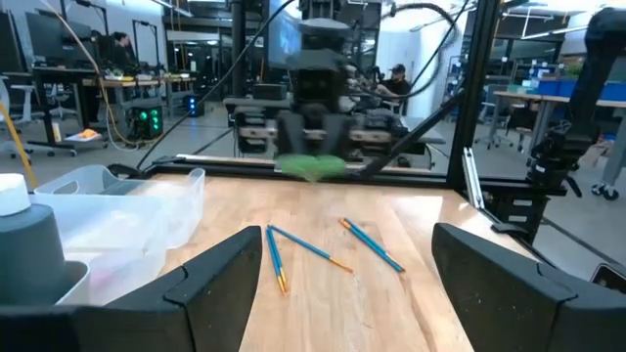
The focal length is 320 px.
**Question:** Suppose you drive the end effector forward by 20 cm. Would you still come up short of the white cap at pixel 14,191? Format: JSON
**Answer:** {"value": false}

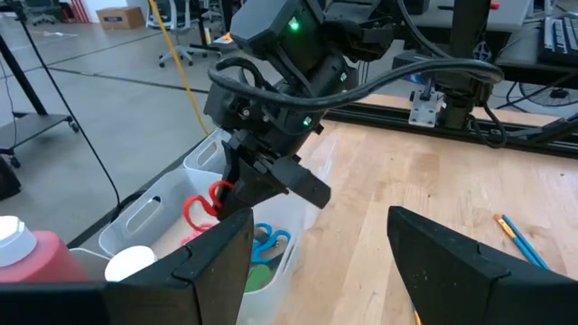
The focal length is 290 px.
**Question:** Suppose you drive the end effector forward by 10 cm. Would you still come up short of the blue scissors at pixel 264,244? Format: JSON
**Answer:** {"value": true}

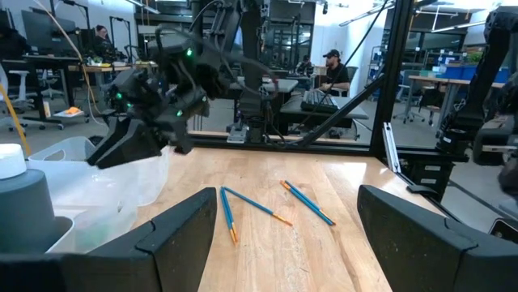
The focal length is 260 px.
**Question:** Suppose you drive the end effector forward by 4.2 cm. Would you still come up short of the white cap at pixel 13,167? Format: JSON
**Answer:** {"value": true}

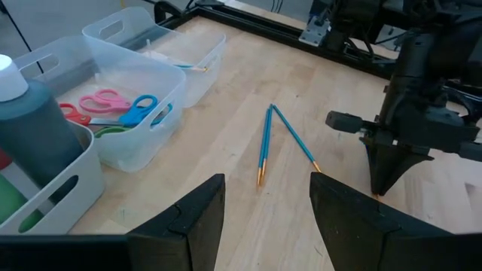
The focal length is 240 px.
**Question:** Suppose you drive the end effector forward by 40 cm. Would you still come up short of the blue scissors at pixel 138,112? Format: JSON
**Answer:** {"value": false}

